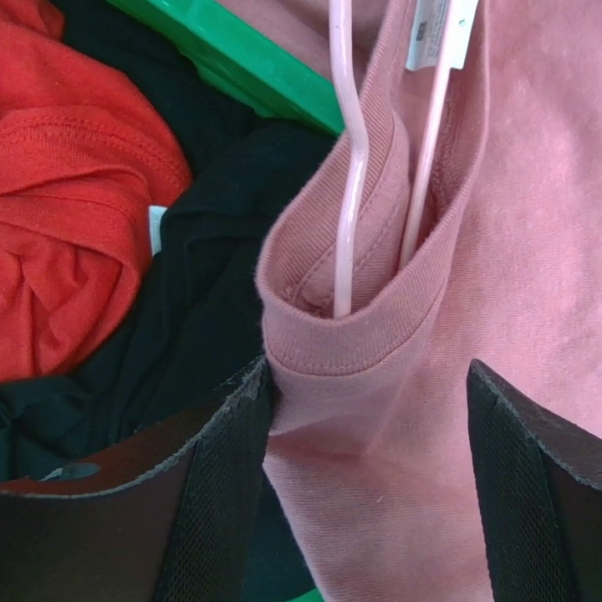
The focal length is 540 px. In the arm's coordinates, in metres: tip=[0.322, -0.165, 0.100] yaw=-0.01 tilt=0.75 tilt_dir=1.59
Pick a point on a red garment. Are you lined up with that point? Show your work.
Red garment: pixel (7, 157)
Spot straight below the gripper: (370, 375)
Error right in the picture ≈ -0.127 m
Error up in the picture ≈ 0.064 m
Picture right, in the arm's axes = (cos(yaw), sin(yaw)) = (cos(-0.01), sin(-0.01)) = (1.000, -0.010)
Picture up, in the arm's axes = (-sin(yaw), cos(yaw)) = (0.010, 1.000)
Move = error right × picture right + error up × picture up = -0.127 × (1.000, -0.010) + 0.064 × (0.010, 1.000) = (-0.126, 0.065) m
Target = tip + move = (0.322, -0.165) + (-0.126, 0.065) = (0.196, -0.100) m
Distance to move = √((-0.126)² + 0.065²) = 0.142 m
Lined up (within 0.02 m)? 0.142 ≥ 0.02, so no
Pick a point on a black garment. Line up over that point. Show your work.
Black garment: pixel (40, 423)
Spot straight below the gripper: (370, 375)
Error right in the picture ≈ -0.125 m
Error up in the picture ≈ -0.032 m
Picture right, in the arm's axes = (cos(yaw), sin(yaw)) = (cos(-0.01), sin(-0.01)) = (1.000, -0.010)
Picture up, in the arm's axes = (-sin(yaw), cos(yaw)) = (0.010, 1.000)
Move = error right × picture right + error up × picture up = -0.125 × (1.000, -0.010) + (-0.032) × (0.010, 1.000) = (-0.125, -0.031) m
Target = tip + move = (0.322, -0.165) + (-0.125, -0.031) = (0.197, -0.196) m
Distance to move = √((-0.125)² + (-0.031)²) = 0.129 m
Lined up before moving (within 0.02 m)? 0.129 ≥ 0.02, so no
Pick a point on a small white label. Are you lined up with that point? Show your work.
Small white label: pixel (426, 34)
Spot straight below the gripper: (370, 375)
Error right in the picture ≈ 0.014 m
Error up in the picture ≈ 0.095 m
Picture right, in the arm's axes = (cos(yaw), sin(yaw)) = (cos(-0.01), sin(-0.01)) = (1.000, -0.010)
Picture up, in the arm's axes = (-sin(yaw), cos(yaw)) = (0.010, 1.000)
Move = error right × picture right + error up × picture up = 0.014 × (1.000, -0.010) + 0.095 × (0.010, 1.000) = (0.015, 0.095) m
Target = tip + move = (0.322, -0.165) + (0.015, 0.095) = (0.337, -0.070) m
Distance to move = √(0.015² + 0.095²) = 0.096 m
Lined up (within 0.02 m)? 0.096 ≥ 0.02, so no
